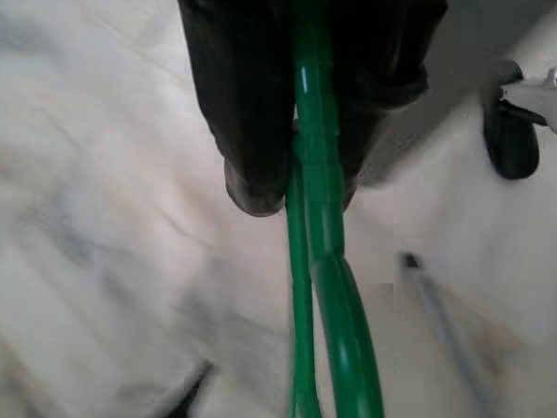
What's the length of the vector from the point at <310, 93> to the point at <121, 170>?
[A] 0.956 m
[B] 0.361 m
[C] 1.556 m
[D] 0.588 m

[D]

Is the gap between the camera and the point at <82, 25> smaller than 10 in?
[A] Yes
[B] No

[B]

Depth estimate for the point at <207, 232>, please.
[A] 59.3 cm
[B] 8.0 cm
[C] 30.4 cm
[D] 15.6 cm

[A]

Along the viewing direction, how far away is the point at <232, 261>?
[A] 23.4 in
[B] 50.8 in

[A]

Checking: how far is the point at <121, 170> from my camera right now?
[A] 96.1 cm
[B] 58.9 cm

[B]

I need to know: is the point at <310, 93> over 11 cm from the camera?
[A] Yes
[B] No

[B]

